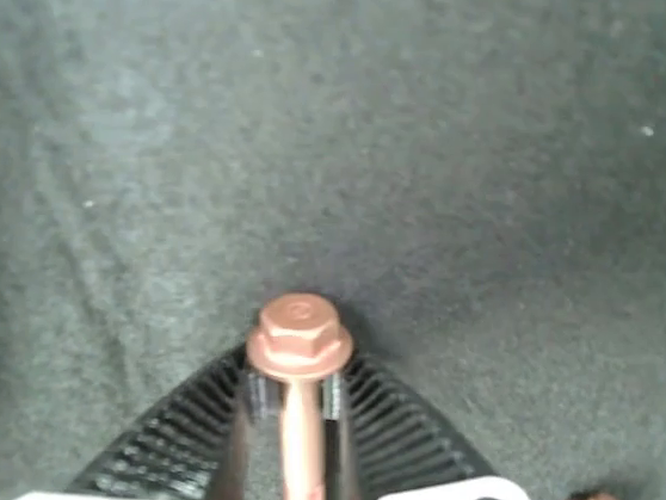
i need the depth for the bolt at pixel (301, 333)
Report lengths in inches. A rough figure will do. It's 4 inches away.
At what distance from the camera does the spot at pixel (435, 168) appear, in inches? A rough figure will do. 4 inches.
Depth of the spot at pixel (6, 202) from the viewer, in inches? A rough figure will do. It's about 4 inches away.
i need the depth for the spot at pixel (355, 42)
Report lengths in inches. A rough figure will do. The depth is 4 inches.
I want to know how far the spot at pixel (394, 253) is from the camera. Report lengths in inches. A rough figure will do. Roughly 5 inches.
